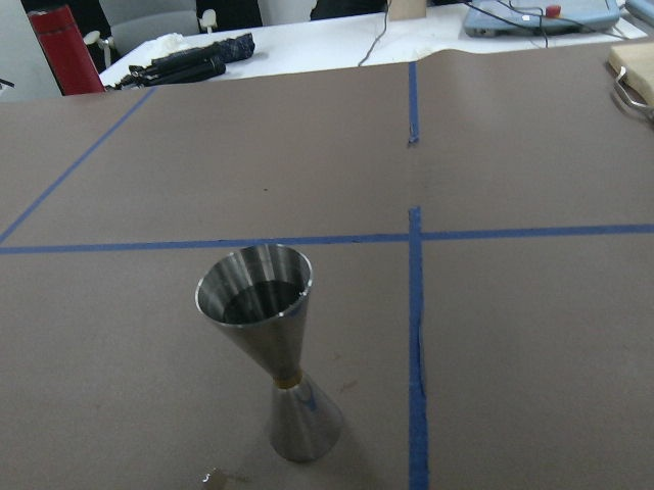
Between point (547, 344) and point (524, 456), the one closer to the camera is point (524, 456).
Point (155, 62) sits 103.4 centimetres from the camera.
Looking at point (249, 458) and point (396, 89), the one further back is point (396, 89).
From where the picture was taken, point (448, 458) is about 24.2 centimetres away.
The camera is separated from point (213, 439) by 27.0 centimetres.
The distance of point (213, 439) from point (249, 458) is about 2.7 centimetres.
